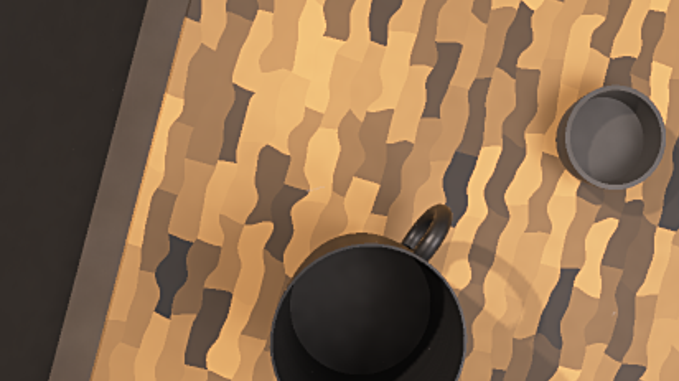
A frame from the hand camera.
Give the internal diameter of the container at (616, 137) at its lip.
5.9 cm.
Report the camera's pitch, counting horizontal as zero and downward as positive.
89°.
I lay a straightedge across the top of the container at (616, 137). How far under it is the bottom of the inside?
2.1 cm.
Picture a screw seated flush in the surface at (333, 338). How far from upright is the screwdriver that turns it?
0°.
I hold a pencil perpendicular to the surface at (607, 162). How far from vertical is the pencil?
0°.
